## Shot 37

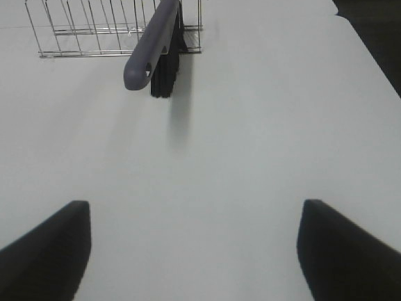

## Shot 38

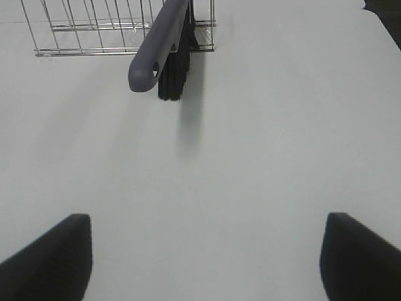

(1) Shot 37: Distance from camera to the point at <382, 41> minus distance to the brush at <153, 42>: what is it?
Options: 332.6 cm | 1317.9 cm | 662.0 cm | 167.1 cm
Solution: 167.1 cm
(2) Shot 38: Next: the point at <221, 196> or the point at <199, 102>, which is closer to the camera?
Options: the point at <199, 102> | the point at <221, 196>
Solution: the point at <221, 196>
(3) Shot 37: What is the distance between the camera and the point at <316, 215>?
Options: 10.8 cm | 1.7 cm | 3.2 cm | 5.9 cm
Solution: 10.8 cm
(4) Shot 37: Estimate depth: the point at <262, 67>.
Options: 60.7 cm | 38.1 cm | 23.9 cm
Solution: 60.7 cm
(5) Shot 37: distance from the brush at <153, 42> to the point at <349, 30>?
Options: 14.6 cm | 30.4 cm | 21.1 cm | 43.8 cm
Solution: 43.8 cm
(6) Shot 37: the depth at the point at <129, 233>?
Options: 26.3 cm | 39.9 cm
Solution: 39.9 cm
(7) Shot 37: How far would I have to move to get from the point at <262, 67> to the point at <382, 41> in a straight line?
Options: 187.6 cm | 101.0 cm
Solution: 187.6 cm
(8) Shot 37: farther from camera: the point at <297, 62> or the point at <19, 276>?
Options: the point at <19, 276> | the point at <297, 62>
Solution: the point at <297, 62>
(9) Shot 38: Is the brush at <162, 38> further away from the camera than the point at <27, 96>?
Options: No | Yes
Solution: No
